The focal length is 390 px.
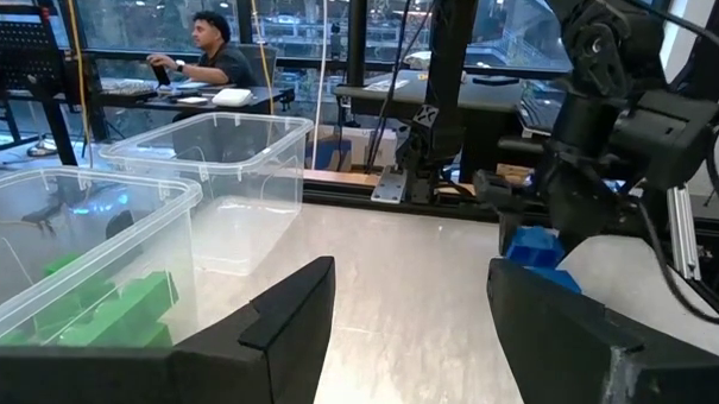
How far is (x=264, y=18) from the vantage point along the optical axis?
10.400 feet

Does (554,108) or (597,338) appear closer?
(597,338)

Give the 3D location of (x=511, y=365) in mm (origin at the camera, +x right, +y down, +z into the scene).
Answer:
(36, 39, 89)

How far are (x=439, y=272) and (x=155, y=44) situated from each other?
145.34 inches

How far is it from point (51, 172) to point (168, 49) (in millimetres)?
3504

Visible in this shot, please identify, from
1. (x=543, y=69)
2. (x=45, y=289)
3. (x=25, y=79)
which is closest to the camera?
(x=45, y=289)

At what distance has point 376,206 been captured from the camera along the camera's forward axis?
656mm

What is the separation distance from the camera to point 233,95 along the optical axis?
1.921 m

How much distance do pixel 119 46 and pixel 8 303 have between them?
3965 millimetres

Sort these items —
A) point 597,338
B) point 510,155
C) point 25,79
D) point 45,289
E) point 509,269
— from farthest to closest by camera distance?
point 25,79 → point 510,155 → point 45,289 → point 509,269 → point 597,338

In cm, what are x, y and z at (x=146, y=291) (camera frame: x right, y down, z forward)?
(-17.0, 7.2, 30.7)

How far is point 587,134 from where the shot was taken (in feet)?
1.256

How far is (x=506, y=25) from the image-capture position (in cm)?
288.5

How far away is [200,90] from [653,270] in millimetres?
2170

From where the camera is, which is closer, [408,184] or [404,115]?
[408,184]

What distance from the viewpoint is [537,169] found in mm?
431

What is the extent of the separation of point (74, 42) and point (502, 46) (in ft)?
8.932

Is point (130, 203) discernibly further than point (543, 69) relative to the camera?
No

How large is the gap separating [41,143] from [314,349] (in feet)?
14.343

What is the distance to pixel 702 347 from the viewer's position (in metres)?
0.382

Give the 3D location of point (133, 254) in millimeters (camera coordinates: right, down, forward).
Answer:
(-162, 38, 277)

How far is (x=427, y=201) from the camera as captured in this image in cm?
64.8

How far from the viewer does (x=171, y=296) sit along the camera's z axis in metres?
0.344
